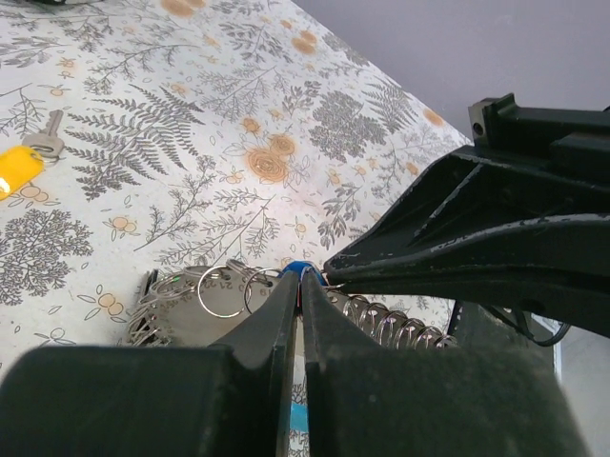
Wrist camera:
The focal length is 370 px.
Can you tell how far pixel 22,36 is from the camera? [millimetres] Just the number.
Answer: 324
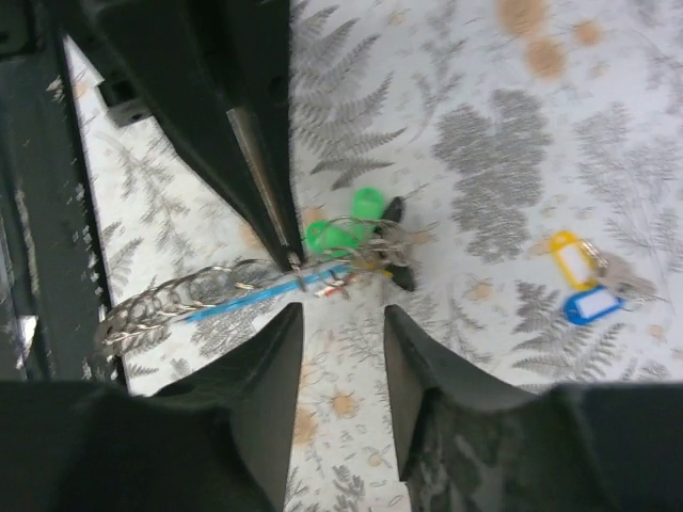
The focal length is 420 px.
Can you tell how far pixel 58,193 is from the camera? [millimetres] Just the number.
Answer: 297
